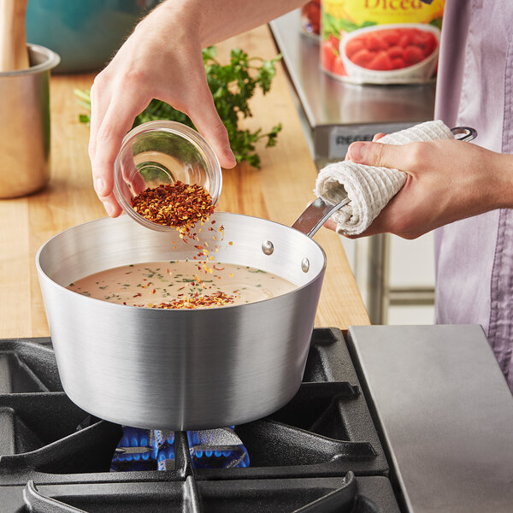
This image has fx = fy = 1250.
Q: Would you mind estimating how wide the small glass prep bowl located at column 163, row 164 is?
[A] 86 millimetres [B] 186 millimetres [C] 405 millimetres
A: A
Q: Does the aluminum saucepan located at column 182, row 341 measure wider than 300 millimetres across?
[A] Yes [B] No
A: B
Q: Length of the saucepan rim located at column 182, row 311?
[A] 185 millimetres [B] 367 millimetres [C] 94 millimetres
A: A
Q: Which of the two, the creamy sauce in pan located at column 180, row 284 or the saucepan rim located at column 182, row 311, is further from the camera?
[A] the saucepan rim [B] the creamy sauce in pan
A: B
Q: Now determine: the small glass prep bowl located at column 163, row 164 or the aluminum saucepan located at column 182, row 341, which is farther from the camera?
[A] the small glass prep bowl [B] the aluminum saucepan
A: A
